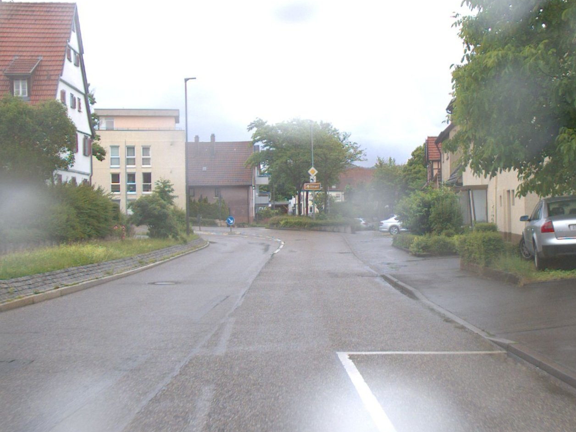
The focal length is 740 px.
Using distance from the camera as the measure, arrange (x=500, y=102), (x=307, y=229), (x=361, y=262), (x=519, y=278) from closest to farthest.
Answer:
(x=519, y=278), (x=500, y=102), (x=361, y=262), (x=307, y=229)

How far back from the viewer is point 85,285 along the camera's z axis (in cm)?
1548

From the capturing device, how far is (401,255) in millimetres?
26492

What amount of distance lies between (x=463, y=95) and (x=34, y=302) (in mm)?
9264

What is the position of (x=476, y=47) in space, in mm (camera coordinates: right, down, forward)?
(4883, -4167, 18921)

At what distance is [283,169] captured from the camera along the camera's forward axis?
6848 centimetres

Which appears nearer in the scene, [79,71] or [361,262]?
[361,262]

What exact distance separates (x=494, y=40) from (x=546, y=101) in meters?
1.65

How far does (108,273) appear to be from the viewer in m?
17.9

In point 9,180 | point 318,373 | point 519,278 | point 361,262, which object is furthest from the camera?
point 9,180

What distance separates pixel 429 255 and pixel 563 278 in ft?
38.0

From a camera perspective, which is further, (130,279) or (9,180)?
(9,180)

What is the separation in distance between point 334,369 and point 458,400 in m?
1.59

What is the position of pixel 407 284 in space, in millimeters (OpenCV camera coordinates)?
(2565, 1403, 15759)

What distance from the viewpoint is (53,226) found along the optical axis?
2919cm

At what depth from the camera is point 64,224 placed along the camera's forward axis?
2976cm

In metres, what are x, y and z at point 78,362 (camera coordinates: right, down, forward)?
(-2.21, 1.48, 7.98)

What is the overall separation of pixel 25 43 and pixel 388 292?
108 ft

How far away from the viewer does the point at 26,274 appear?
46.0 ft

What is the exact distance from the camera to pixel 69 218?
3026cm

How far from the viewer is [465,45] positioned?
17.1 meters

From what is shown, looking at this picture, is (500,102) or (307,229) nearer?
(500,102)

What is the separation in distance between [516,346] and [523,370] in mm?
994
